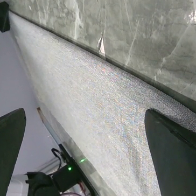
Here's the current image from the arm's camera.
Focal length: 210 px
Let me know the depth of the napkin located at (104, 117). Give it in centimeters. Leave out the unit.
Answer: 23.3
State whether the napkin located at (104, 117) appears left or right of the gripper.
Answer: right
